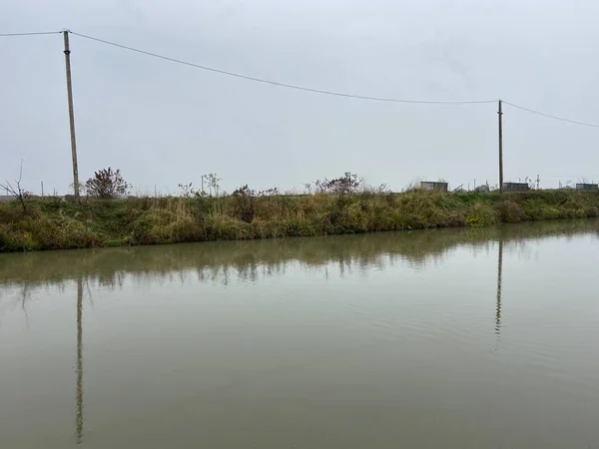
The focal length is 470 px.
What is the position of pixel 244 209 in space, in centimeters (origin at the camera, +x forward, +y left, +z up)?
(2069, 244, 68)

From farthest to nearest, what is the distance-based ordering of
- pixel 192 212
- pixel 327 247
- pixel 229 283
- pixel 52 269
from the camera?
pixel 192 212, pixel 327 247, pixel 52 269, pixel 229 283

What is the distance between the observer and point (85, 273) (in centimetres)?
1109

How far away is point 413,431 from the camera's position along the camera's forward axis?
11.4ft

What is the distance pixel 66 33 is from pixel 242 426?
18.5m

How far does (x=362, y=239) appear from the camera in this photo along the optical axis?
61.1ft

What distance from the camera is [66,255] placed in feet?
47.5

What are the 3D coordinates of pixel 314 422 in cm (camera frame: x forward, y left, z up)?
(363, -12, -153)

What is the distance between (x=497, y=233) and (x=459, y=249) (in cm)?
697

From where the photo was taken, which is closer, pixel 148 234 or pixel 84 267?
pixel 84 267

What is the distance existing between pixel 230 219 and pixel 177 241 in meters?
2.41

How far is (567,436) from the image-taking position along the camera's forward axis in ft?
11.1

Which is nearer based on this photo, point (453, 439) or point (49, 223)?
point (453, 439)

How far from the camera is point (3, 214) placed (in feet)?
53.8

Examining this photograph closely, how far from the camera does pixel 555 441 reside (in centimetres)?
332

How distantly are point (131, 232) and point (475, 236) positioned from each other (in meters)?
13.6

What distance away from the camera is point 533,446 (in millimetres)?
3266

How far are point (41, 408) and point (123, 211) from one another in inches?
619

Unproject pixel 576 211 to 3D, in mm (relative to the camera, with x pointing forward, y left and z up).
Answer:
(32719, -19257, 937)

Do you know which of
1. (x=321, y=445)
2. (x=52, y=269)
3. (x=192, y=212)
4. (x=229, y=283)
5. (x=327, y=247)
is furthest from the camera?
(x=192, y=212)

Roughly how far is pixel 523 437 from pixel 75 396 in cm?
369

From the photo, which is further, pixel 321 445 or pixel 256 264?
pixel 256 264

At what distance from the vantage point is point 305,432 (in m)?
3.49
